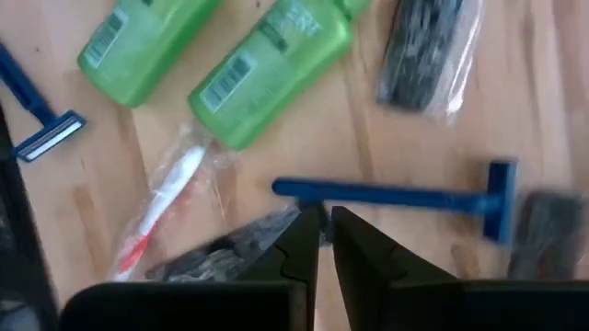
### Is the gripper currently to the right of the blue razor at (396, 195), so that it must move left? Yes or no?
No

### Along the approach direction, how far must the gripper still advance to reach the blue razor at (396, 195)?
3.2 centimeters

